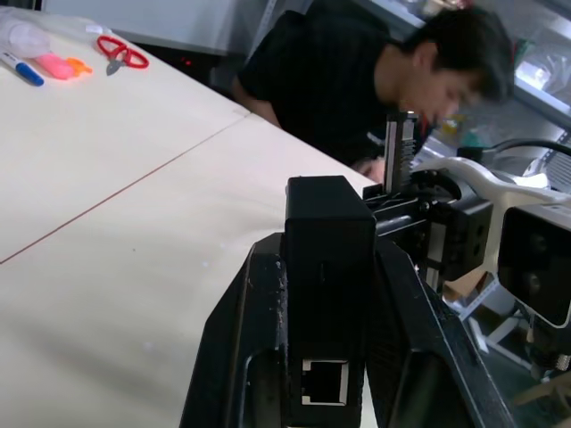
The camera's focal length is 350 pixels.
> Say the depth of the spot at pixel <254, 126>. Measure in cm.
75.2 cm.
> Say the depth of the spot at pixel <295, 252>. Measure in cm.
7.8 cm.
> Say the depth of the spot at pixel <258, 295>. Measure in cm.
6.7 cm.
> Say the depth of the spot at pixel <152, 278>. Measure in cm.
24.7 cm.
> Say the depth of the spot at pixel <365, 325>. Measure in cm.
8.3 cm.
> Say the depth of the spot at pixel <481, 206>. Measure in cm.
15.3 cm.
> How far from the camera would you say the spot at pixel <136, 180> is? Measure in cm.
33.4 cm.
